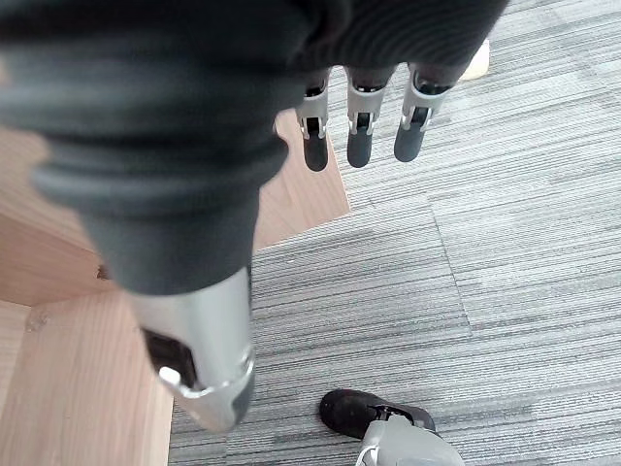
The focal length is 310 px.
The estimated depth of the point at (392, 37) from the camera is 68mm.
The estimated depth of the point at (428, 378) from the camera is 497mm.
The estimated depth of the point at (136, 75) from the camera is 44mm.
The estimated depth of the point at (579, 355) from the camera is 469mm.
